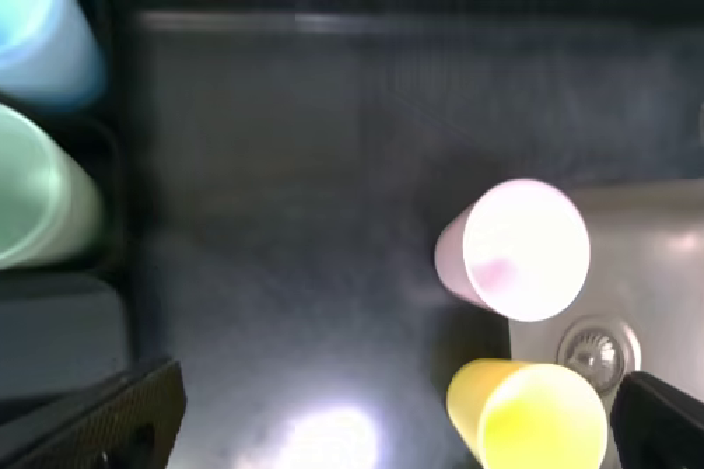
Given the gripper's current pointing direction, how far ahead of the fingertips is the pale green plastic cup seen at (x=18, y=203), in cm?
That'd be 12.5 cm.
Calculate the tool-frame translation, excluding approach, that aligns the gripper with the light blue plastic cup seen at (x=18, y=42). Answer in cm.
You'd move 16.1 cm left and 6.9 cm up.
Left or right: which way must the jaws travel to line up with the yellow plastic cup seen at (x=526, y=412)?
right
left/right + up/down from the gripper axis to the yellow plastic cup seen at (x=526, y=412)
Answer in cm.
It's 8.6 cm right and 14.2 cm down in the gripper's frame.
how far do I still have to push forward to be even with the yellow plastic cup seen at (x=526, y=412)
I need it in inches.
Roughly 5.7 in.
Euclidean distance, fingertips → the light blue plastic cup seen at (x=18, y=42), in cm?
About 21.9 cm straight-line.
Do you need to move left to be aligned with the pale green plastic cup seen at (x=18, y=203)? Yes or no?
yes
